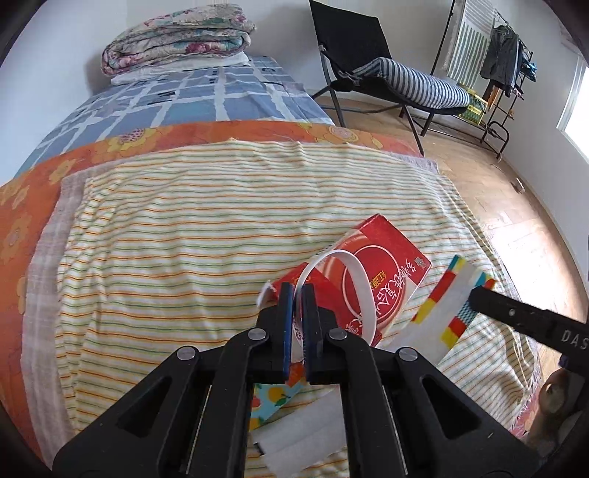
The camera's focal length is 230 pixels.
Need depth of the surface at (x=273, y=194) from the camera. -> Depth: 23.7 cm.
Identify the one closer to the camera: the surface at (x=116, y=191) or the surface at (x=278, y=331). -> The surface at (x=278, y=331), I think.
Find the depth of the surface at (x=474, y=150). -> 154.5 cm or so.
